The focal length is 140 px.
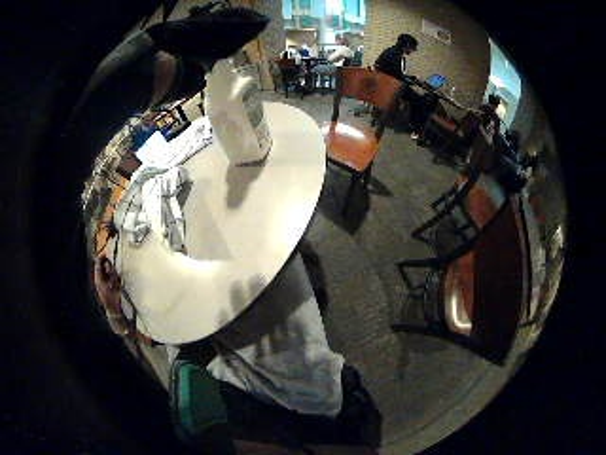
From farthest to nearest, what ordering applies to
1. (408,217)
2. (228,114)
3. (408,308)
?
(408,217) → (408,308) → (228,114)

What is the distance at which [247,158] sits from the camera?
22.8cm

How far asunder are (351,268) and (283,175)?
0.816 metres

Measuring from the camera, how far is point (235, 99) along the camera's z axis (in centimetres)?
13.5

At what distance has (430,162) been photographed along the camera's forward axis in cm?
141.0

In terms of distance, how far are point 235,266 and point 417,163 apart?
6.514 feet

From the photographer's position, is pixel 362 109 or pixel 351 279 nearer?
pixel 351 279

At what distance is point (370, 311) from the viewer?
0.735 meters

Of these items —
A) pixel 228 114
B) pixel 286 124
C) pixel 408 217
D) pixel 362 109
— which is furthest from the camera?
pixel 362 109

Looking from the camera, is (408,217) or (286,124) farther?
(408,217)

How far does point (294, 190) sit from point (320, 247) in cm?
77.2

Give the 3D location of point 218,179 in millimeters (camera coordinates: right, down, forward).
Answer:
(-161, -73, 227)

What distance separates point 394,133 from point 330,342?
8.199ft

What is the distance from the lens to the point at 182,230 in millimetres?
175

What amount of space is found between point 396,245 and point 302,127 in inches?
39.34

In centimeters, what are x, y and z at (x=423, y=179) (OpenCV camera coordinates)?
(125.8, -43.8, 124.8)

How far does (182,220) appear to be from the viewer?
0.594 ft

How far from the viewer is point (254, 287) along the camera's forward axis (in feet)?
0.480

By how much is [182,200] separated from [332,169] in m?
1.235

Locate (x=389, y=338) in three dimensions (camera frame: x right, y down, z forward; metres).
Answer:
(0.511, 0.748, 0.639)

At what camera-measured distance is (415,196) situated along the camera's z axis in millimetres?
1136

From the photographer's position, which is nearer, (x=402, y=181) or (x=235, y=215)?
(x=235, y=215)

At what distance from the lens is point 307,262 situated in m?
0.891
